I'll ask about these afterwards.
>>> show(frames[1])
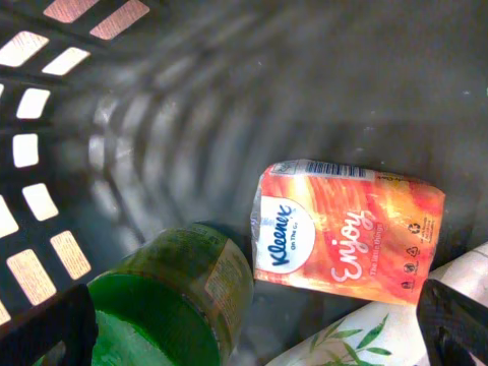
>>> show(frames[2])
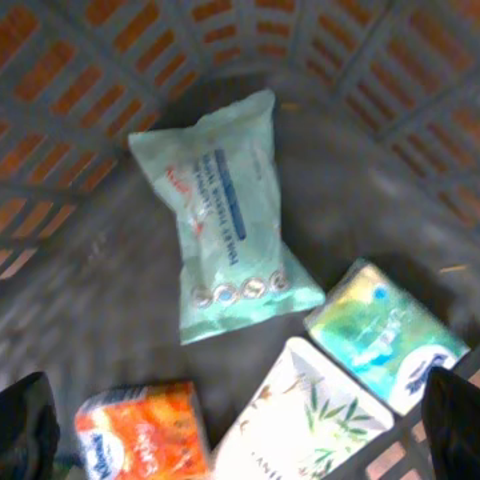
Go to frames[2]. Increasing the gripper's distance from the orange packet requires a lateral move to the right.
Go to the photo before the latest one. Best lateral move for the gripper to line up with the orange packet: right.
